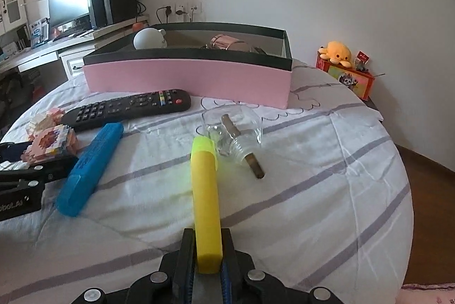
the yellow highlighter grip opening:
0.5 inches
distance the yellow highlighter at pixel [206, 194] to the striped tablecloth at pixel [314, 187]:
3.4 inches
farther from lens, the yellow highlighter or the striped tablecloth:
the striped tablecloth
